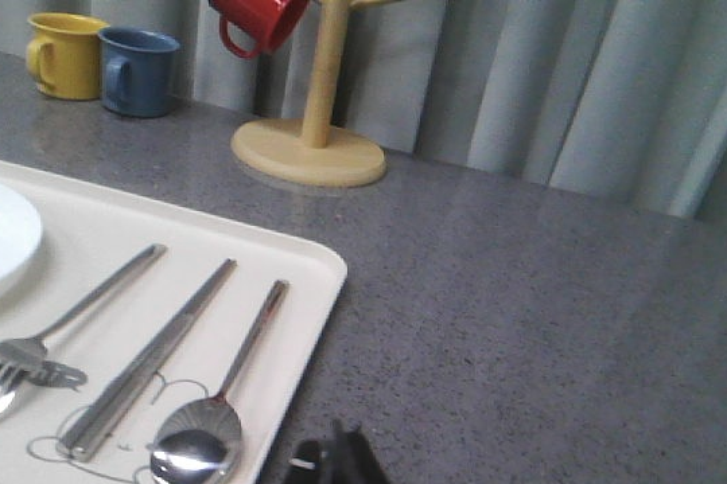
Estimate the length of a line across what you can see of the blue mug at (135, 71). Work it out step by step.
Real size ≈ 6.2 cm
Edge pixels: (102, 67), (170, 77)
Size in the image = √((170 - 102)² + (77 - 67)²) = 69 px
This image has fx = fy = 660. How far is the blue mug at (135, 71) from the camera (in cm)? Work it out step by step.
Distance from the camera = focal length × real size / size in the image = 660 × 6.2 / 69 = 59.3 cm
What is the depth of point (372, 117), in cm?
69.6
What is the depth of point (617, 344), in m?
0.43
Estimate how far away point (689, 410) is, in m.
0.39
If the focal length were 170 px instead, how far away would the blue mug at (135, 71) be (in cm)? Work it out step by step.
Distance from the camera = focal length × real size / size in the image = 170 × 6.2 / 69 = 15.3 cm
